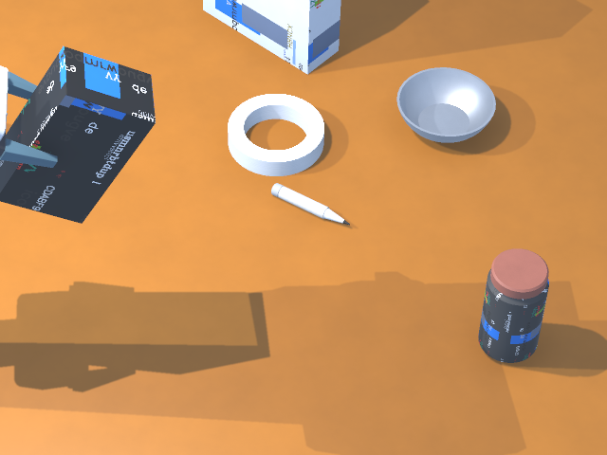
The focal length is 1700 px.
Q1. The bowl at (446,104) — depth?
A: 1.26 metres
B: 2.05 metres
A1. B

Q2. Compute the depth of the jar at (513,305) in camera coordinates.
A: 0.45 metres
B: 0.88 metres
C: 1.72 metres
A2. C

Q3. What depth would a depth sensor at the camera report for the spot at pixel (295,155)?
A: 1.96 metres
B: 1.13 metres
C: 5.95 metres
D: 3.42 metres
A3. A

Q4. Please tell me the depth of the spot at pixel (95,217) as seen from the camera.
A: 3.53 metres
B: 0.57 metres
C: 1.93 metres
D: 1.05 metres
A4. C

